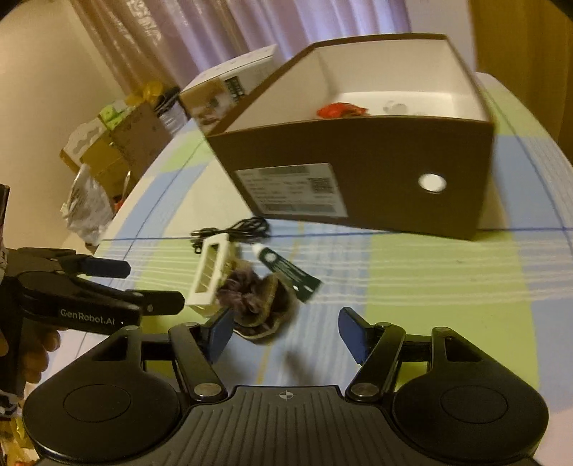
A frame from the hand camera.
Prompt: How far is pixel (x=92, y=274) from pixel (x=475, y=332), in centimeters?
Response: Straight line: 34.2 cm.

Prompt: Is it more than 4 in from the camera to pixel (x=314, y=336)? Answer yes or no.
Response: Yes.

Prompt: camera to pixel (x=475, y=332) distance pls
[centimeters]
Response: About 15.8 cm from the camera.

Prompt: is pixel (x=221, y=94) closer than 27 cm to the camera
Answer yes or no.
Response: No.

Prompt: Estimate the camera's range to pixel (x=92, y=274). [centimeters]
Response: Around 21.4 cm.

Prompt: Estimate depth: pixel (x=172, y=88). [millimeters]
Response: Somewhere near 1332 mm.

